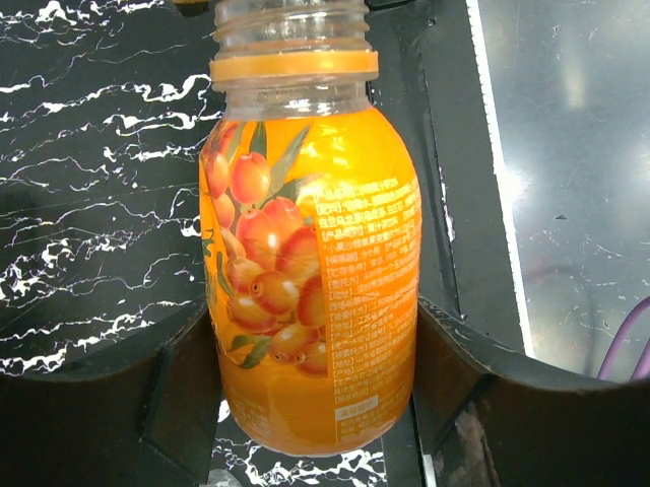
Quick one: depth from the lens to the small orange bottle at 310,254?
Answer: 84 millimetres
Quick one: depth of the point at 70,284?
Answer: 491 millimetres
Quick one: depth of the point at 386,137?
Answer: 95 millimetres
